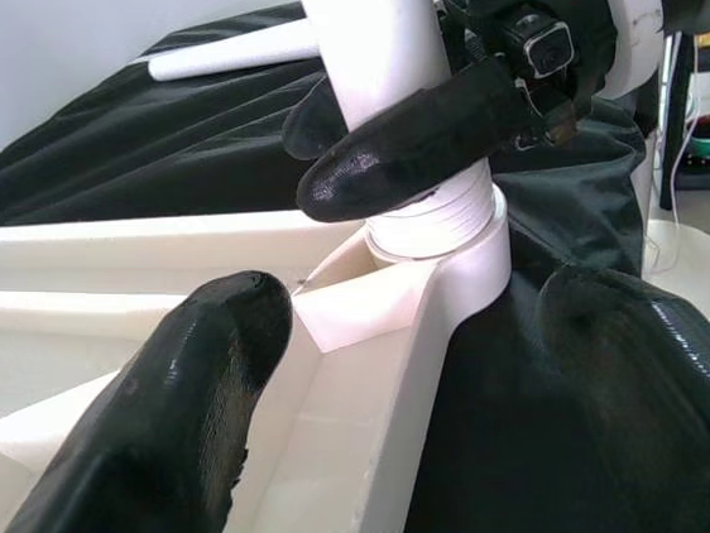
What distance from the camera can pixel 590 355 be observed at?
8.2 cm

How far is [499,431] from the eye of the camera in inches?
6.74

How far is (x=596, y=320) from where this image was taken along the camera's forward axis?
3.10 inches

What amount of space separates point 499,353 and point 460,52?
10.9 cm

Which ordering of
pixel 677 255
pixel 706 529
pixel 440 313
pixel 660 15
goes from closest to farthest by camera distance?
pixel 706 529, pixel 660 15, pixel 440 313, pixel 677 255

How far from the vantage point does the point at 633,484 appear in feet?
0.233

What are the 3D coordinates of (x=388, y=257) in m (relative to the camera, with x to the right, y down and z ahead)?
(0.012, -0.003, 0.185)

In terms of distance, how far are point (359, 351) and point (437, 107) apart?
0.097 metres

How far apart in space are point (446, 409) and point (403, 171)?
0.093 metres

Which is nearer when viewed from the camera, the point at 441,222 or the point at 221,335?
the point at 221,335

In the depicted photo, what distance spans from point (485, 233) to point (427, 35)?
0.071 meters

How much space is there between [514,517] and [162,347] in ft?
0.421

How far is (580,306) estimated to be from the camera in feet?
0.277

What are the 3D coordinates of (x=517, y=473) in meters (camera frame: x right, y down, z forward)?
(0.051, 0.065, 0.159)

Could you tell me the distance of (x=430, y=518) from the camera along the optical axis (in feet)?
0.517

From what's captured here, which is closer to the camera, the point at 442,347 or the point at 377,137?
the point at 377,137

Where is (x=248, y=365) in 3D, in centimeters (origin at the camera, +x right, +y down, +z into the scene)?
(-1.7, 1.6, 8.2)

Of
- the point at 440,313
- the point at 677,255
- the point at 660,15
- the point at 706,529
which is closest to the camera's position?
the point at 706,529

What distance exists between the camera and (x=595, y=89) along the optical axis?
144 mm

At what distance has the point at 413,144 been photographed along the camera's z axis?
0.135 metres

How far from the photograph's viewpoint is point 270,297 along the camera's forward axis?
0.300 ft

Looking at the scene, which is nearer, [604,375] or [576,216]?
[604,375]
